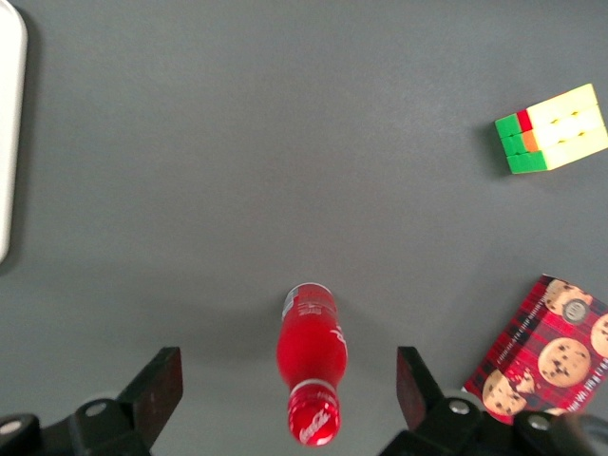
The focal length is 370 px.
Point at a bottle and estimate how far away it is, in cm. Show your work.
Position in the image: (311, 347)
Edge pixels: (277, 364), (346, 364)
Apparent size = 346 - 277 = 69 px
Real size ≈ 4.8 cm
Depth = focal length · real size / apparent size = 370 · 4.8 / 69 = 25.7 cm
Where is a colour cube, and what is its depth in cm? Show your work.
Position in the image: (560, 130)
Edge pixels: (541, 101), (565, 163)
Apparent size = √((565 - 541)² + (163 - 101)²) = 66 px
Real size ≈ 5.6 cm
Depth = focal length · real size / apparent size = 370 · 5.6 / 66 = 31.4 cm
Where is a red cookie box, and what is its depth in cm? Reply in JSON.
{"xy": [545, 365], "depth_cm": 34.5}
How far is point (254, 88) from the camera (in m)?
0.351
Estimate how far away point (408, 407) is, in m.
0.117
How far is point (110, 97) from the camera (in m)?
0.350
